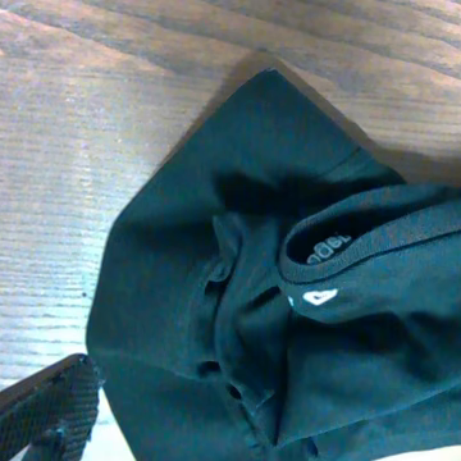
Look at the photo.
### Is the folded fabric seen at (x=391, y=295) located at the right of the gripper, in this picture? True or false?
true

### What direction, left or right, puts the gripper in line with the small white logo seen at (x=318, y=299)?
right

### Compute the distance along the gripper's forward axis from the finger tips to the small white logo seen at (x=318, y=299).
around 3.8 inches

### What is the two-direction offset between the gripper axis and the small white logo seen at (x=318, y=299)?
right 0.5 inches / down 1.8 inches

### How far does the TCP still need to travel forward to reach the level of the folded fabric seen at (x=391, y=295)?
around 4.0 inches

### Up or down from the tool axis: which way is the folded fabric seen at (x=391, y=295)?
down

